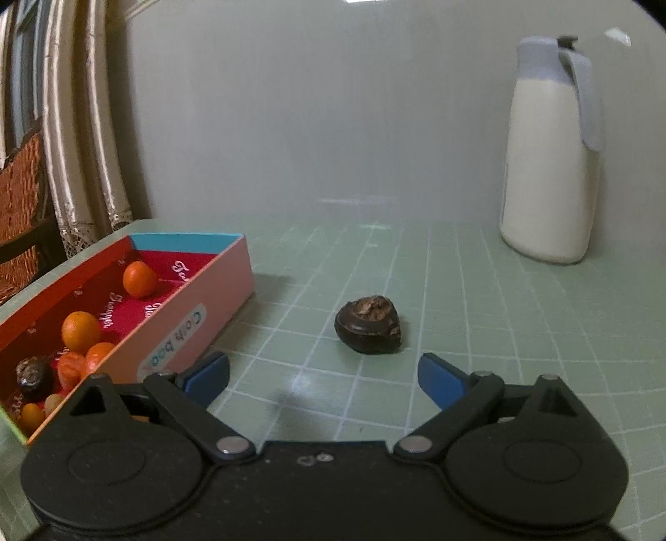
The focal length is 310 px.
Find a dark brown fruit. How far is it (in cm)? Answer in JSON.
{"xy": [369, 322], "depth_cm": 19.8}
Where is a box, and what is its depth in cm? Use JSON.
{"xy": [204, 273], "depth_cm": 20.8}
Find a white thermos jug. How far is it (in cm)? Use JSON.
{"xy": [556, 137], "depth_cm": 22.3}
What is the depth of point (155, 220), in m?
0.58
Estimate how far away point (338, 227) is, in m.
0.42
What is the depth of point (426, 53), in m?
0.33
